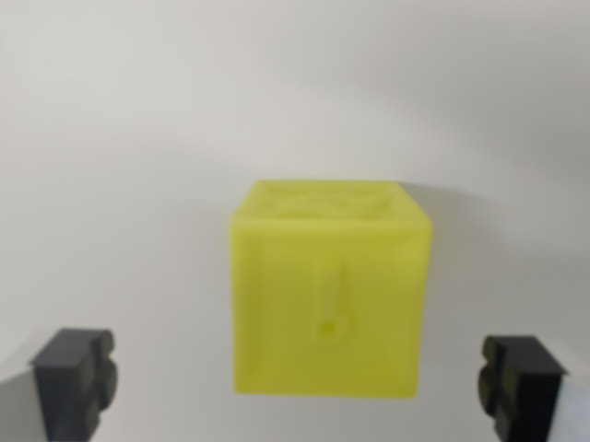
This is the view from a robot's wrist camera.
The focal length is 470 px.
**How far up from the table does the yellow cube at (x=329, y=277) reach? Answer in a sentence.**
Its top is 4.9 cm up.

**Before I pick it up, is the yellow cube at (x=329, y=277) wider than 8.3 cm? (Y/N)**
N

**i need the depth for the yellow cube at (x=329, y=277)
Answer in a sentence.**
I'd estimate 13.1 cm.

